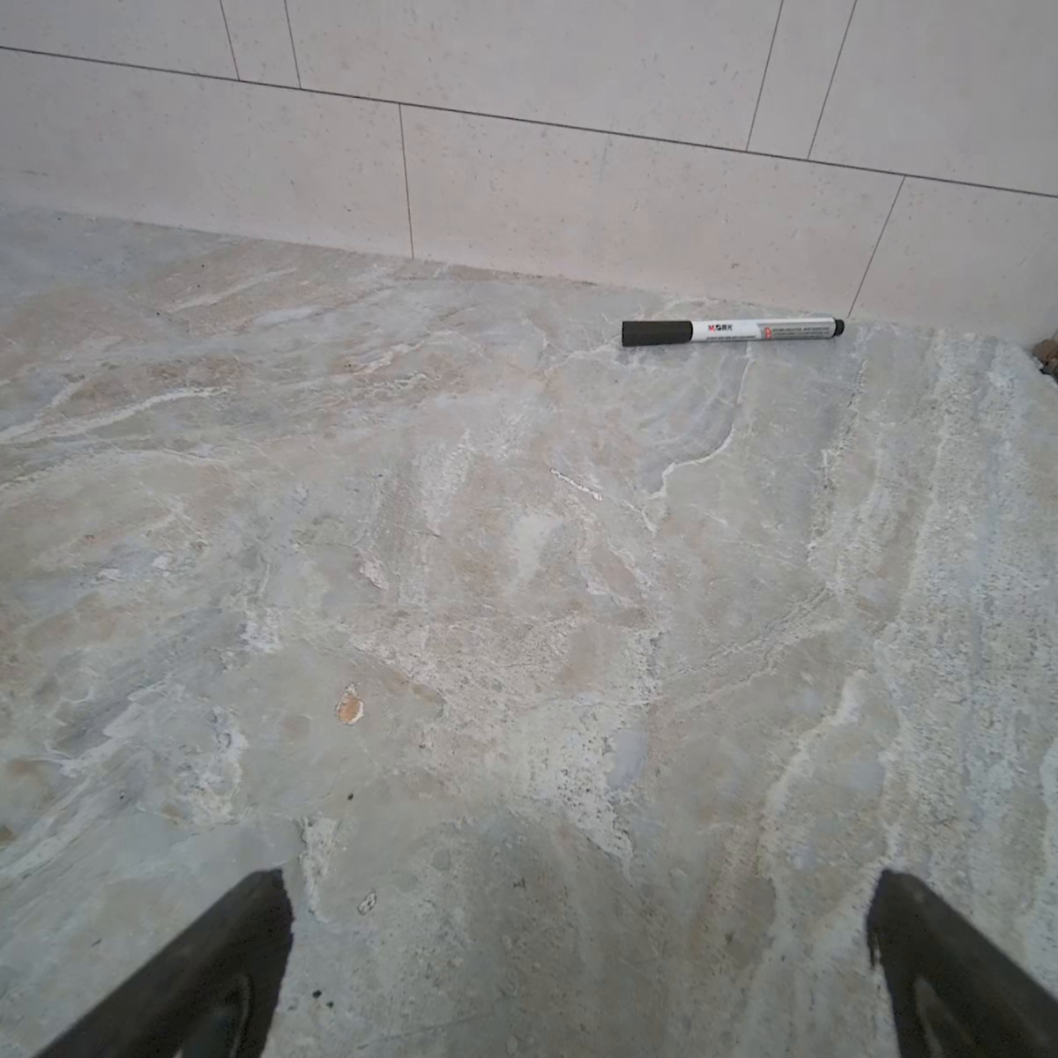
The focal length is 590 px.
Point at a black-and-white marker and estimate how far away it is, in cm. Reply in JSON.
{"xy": [644, 332], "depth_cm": 34.8}
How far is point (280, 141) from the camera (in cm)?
37.4
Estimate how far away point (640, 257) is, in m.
0.387
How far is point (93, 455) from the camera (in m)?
0.248
